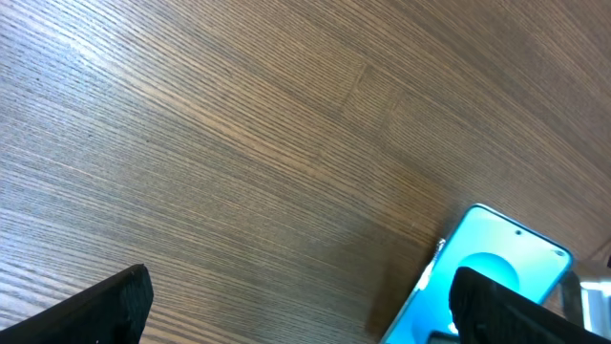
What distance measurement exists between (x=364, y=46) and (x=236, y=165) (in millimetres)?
129

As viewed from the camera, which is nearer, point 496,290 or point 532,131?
point 496,290

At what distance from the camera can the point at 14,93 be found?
17.4cm

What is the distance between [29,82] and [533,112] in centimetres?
38.6

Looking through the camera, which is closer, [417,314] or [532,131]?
[417,314]

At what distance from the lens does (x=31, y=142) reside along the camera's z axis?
0.18 metres

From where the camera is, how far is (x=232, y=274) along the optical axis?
0.725 ft

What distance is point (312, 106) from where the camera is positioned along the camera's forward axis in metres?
0.23

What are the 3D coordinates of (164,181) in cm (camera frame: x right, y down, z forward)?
(-9.2, 0.5, 20.1)

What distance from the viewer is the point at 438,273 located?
22.8cm

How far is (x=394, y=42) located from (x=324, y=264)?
7.07 inches

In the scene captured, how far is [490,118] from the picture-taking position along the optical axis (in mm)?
272

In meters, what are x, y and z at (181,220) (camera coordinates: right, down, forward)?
(-0.083, 0.032, 0.207)

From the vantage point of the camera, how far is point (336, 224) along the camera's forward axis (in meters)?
0.24

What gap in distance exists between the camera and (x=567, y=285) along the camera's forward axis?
0.677 feet

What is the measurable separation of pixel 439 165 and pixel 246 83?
171 mm

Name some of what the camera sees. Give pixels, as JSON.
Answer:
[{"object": "phone", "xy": [496, 272]}]

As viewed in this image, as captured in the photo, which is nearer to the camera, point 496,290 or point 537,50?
point 496,290
